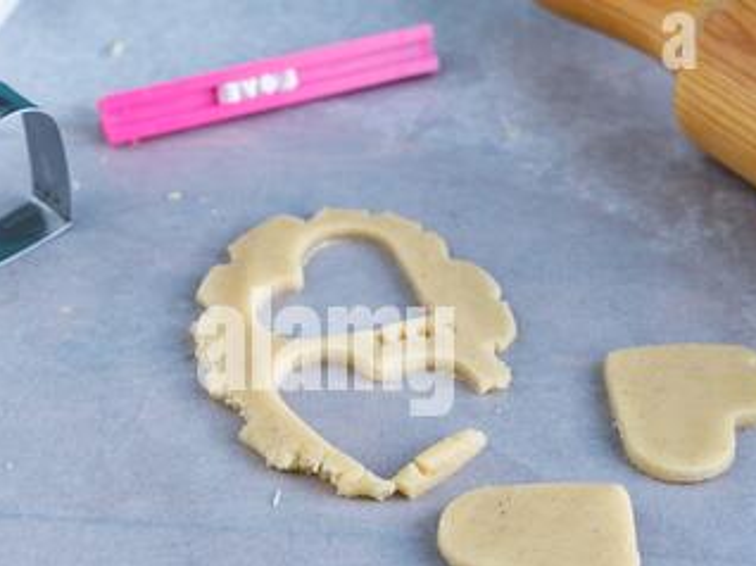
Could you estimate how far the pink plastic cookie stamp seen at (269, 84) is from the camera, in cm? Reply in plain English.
Seen from the camera, the pink plastic cookie stamp seen at (269, 84) lies at a depth of 84.7 centimetres.
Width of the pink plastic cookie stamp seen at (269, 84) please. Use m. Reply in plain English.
The true width of the pink plastic cookie stamp seen at (269, 84) is 0.018 metres.
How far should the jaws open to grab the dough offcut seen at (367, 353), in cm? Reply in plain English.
The real width of the dough offcut seen at (367, 353) is roughly 9.6 centimetres.
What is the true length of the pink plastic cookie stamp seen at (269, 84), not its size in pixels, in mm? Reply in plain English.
The overall length of the pink plastic cookie stamp seen at (269, 84) works out to 119 millimetres.
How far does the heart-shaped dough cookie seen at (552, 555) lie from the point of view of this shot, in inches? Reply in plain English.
The depth of the heart-shaped dough cookie seen at (552, 555) is 26.6 inches.
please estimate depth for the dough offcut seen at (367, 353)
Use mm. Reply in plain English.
In camera coordinates, the dough offcut seen at (367, 353) has a depth of 744 millimetres.
